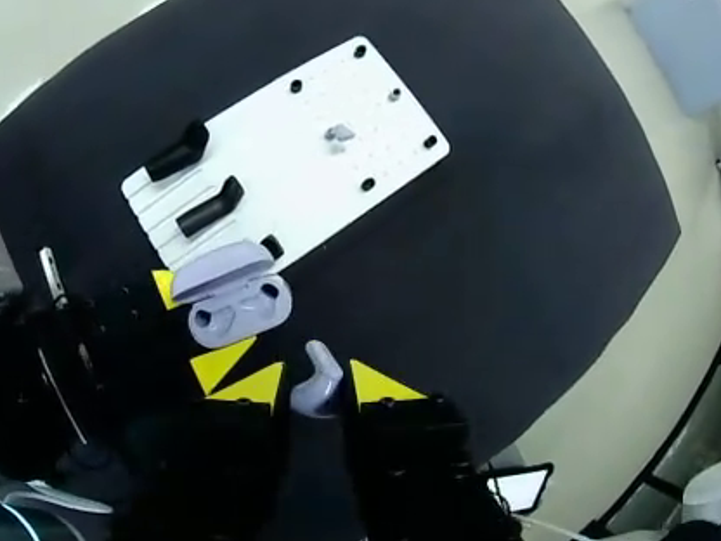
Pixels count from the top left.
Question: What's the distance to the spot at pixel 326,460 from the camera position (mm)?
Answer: Estimated at 340 mm.

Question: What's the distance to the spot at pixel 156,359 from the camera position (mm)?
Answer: Estimated at 155 mm.

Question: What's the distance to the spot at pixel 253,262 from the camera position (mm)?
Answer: Estimated at 151 mm.

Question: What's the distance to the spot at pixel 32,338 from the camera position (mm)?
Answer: Estimated at 126 mm.

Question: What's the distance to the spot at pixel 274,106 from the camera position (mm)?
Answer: Estimated at 320 mm.

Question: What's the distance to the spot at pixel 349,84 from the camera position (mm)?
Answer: Estimated at 335 mm.

